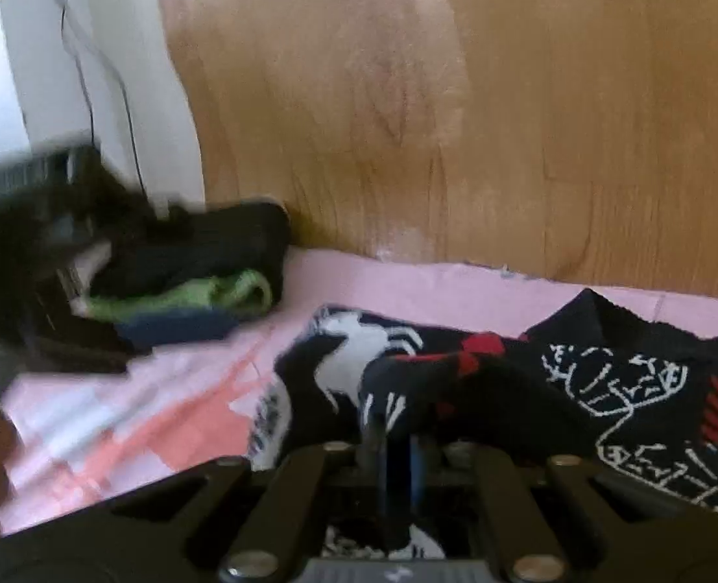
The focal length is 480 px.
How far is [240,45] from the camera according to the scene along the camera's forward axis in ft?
1.638

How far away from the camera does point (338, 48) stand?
1.417 ft

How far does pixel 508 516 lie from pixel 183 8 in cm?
65.5

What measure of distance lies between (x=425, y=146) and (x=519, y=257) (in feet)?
0.441

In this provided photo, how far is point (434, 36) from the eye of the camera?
36.8 cm

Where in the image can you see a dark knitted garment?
[653,413]

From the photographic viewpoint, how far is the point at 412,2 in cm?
36.2

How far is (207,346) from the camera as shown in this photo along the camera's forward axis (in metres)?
0.394

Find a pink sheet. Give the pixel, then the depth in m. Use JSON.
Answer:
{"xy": [419, 283], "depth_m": 0.433}

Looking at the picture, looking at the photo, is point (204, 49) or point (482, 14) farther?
point (204, 49)

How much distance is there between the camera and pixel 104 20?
0.593m

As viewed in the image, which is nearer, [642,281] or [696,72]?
[696,72]

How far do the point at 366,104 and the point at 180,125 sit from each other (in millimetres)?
362

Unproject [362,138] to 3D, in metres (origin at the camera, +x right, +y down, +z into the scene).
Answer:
(0.002, -0.154, 0.472)

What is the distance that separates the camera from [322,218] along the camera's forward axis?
55.7 centimetres

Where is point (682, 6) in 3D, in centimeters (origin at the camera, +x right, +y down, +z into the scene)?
(21.5, -20.0, 23.3)

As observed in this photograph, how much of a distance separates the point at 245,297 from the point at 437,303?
161 mm

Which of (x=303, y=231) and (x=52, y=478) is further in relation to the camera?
(x=303, y=231)

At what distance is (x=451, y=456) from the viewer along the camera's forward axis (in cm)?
9.6
